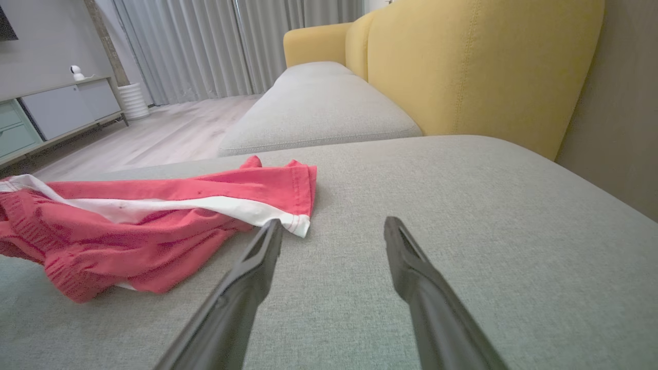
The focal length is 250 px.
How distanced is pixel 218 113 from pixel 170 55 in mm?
1486

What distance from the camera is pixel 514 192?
0.922 ft

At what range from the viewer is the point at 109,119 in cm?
241.2

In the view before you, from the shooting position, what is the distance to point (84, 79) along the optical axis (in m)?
2.128

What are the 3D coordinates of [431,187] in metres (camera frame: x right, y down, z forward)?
(0.120, -0.022, 0.299)

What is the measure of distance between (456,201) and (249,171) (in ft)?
0.748

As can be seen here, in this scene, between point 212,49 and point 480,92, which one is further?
point 212,49

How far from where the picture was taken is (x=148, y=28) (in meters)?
3.106

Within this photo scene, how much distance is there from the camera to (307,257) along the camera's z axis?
0.735 ft

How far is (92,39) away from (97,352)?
12.570 ft

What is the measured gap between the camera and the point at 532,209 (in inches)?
9.99

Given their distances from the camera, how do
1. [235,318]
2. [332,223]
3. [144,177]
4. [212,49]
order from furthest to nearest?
1. [212,49]
2. [144,177]
3. [332,223]
4. [235,318]

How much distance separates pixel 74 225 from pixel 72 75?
3321mm

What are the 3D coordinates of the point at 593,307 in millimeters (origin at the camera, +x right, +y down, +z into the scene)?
(183, 71, 166)

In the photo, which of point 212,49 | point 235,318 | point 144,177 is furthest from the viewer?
point 212,49

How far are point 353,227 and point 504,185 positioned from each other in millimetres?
194

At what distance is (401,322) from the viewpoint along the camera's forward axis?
0.173 metres

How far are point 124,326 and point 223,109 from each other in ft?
10.218

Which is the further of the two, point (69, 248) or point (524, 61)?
point (524, 61)

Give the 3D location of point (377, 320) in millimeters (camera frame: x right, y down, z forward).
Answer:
(34, 80, 175)

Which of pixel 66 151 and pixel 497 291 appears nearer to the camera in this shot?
pixel 497 291

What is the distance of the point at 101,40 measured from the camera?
262.7 cm

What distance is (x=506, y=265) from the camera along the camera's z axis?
0.655ft
